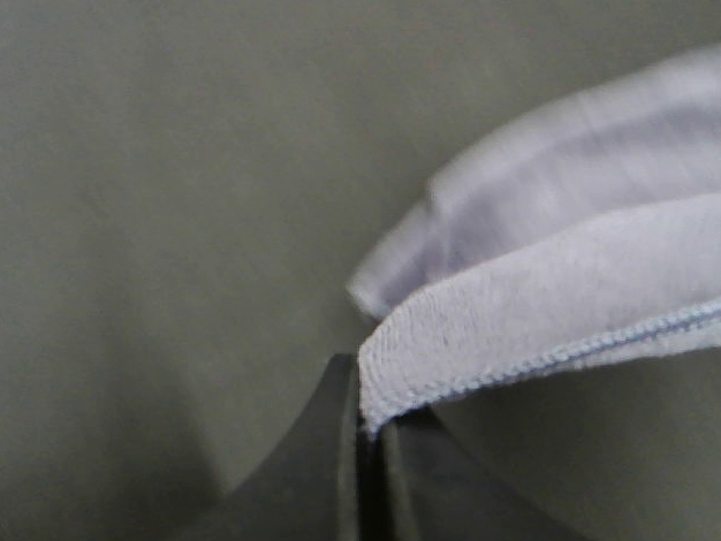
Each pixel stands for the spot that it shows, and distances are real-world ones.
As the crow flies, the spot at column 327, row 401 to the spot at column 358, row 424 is 0.6cm.
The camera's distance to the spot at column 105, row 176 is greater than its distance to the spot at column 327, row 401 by 37.0cm.
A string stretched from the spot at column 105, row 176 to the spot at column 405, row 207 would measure 25.7cm.
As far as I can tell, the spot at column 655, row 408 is 29.9cm from the camera.
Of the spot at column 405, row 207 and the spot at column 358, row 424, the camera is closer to the spot at column 358, row 424.
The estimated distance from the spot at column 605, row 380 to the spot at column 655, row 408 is 2.6cm.
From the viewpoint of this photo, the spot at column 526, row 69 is 40.2cm away.
